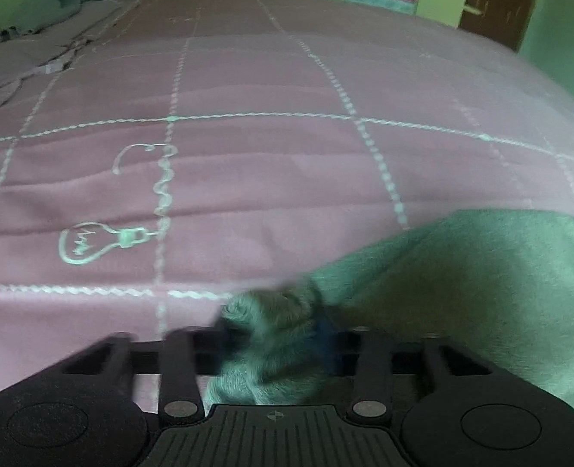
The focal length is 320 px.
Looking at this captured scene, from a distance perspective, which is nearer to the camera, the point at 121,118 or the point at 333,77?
the point at 121,118

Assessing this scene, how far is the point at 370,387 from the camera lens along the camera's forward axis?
0.225ft

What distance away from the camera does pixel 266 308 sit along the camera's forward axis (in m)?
0.110

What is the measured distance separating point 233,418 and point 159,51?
0.295 meters

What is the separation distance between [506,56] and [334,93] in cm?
62.5

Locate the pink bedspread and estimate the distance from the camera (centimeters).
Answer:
(254, 148), 17.6 centimeters

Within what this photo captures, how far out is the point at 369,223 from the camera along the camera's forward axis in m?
0.156

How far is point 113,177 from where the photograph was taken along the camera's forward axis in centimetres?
15.1

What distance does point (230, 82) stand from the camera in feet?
0.709

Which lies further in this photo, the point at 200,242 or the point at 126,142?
the point at 126,142

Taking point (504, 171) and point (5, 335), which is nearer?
point (5, 335)

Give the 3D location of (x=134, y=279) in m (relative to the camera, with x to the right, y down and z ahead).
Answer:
(-0.063, 0.019, 0.123)

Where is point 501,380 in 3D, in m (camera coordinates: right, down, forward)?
(0.054, 0.037, 0.062)

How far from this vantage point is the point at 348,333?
0.099m

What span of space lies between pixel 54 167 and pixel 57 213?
3.8 cm

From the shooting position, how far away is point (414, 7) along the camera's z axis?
1.229m

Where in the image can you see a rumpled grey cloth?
(56, 1)

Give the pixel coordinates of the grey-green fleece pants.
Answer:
(469, 285)

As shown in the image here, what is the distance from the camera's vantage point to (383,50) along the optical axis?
1.038 ft

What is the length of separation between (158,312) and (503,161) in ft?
0.863
